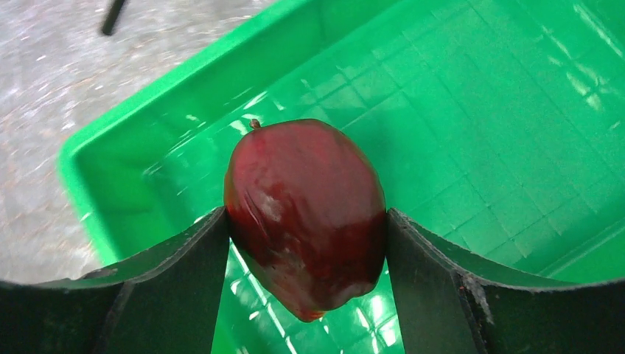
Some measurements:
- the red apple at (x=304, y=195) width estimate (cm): 6.7
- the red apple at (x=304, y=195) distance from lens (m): 0.119
